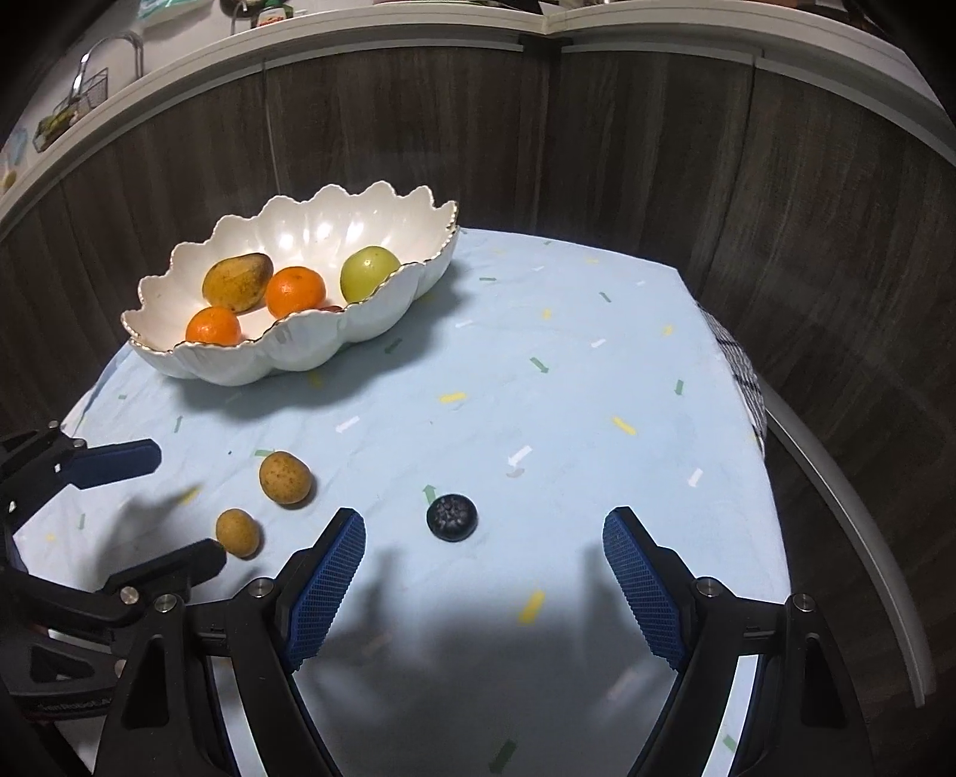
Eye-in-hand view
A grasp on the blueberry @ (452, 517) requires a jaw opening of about 2.2 centimeters.
